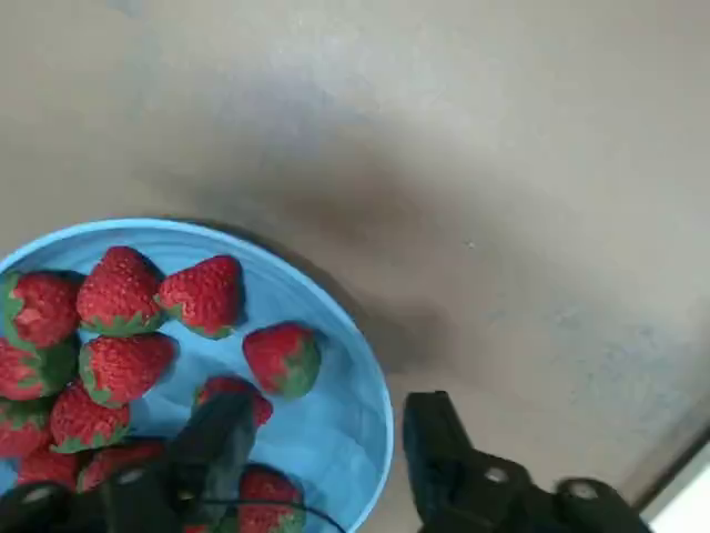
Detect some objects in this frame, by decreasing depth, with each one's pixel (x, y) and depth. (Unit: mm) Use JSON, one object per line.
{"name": "blue plate", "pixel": [336, 439], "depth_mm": 214}
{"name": "red strawberry", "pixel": [256, 482], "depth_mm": 213}
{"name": "red strawberry", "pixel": [108, 461], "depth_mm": 198}
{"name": "red strawberry", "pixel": [43, 464], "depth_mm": 196}
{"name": "red strawberry", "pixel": [263, 409], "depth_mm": 187}
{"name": "red strawberry", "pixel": [78, 423], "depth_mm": 183}
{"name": "red strawberry", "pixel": [285, 359], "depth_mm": 177}
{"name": "red strawberry", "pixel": [33, 373], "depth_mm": 177}
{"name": "red strawberry", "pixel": [115, 372], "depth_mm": 173}
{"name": "red strawberry", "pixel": [204, 297], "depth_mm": 166}
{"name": "red strawberry", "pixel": [115, 299], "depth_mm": 166}
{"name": "red strawberry", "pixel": [39, 308], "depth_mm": 163}

